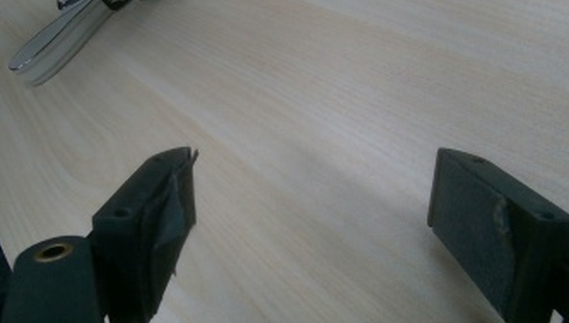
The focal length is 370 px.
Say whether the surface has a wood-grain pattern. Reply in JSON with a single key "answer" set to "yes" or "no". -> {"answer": "yes"}
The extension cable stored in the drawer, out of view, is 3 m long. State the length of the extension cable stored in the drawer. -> The extension cable is 3 m long.
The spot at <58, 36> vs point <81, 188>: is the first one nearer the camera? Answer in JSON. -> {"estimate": false}
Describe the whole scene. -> Two dark gripper jaws reach in from the lower left and lower right over a pale surface with a wood-grain pattern. A silvery-white object with a rounded end and some black on it is partly visible in the top left corner. The rest of the surface in view is bare.
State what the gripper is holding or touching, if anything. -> The gripper isn't visibly holding anything, as the space between its jaws is empty.
